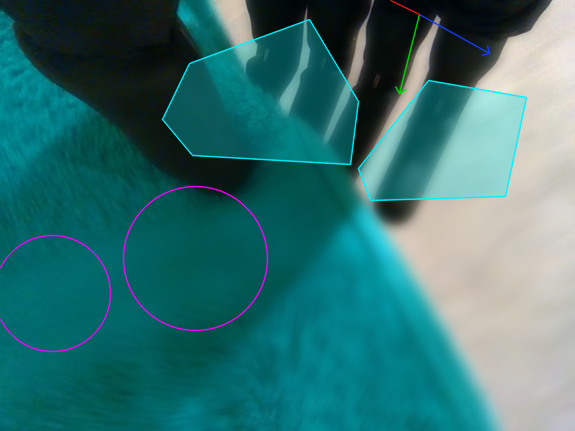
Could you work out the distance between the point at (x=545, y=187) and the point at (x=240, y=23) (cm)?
54.6 centimetres
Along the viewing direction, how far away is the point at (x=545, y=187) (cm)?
52.4 centimetres
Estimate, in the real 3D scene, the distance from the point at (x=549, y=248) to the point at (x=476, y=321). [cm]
15.3 centimetres
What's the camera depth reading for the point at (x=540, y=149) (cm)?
53.1 centimetres
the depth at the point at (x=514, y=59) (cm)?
54.9 centimetres
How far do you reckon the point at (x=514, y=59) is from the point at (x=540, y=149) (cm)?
14.8 centimetres
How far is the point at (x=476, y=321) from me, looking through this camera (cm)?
51.3 centimetres
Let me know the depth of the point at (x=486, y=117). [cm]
54.2 centimetres
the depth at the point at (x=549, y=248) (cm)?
51.5 centimetres
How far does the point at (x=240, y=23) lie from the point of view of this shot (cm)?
59.0 centimetres
